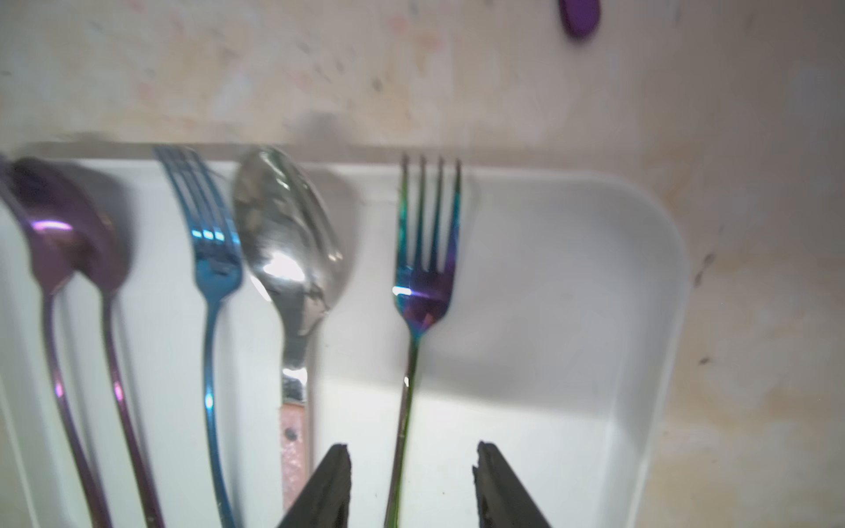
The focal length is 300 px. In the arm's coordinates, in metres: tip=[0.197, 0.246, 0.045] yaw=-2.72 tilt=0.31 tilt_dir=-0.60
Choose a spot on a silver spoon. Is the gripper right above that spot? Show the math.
Silver spoon: at (288, 238)
Where the gripper would land: (430, 393)
Gap right in the picture ≈ -0.049 m
Gap up in the picture ≈ 0.058 m
Picture right, in the arm's axes = (cos(yaw), sin(yaw)) = (cos(-2.72), sin(-2.72)) = (-0.912, -0.409)
Picture up, in the arm's axes = (-sin(yaw), cos(yaw)) = (0.409, -0.912)
Move = gap right × picture right + gap up × picture up = -0.049 × (-0.912, -0.409) + 0.058 × (0.409, -0.912) = (0.068, -0.033) m
Target = tip + move = (0.197, 0.246) + (0.068, -0.033) = (0.265, 0.213) m
Length of the move = √(0.068² + (-0.033)²) = 0.076 m
Lined up (within 0.02 m)? 0.076 ≥ 0.02, so no
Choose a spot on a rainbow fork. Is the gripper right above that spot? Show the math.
Rainbow fork: at (424, 283)
Where the gripper would land: (430, 393)
Gap right in the picture ≈ -0.003 m
Gap up in the picture ≈ 0.043 m
Picture right, in the arm's axes = (cos(yaw), sin(yaw)) = (cos(-2.72), sin(-2.72)) = (-0.912, -0.409)
Picture up, in the arm's axes = (-sin(yaw), cos(yaw)) = (0.409, -0.912)
Move = gap right × picture right + gap up × picture up = -0.003 × (-0.912, -0.409) + 0.043 × (0.409, -0.912) = (0.020, -0.038) m
Target = tip + move = (0.197, 0.246) + (0.020, -0.038) = (0.217, 0.208) m
Length of the move = √(0.020² + (-0.038)²) = 0.043 m
Lined up (within 0.02 m)? 0.043 ≥ 0.02, so no
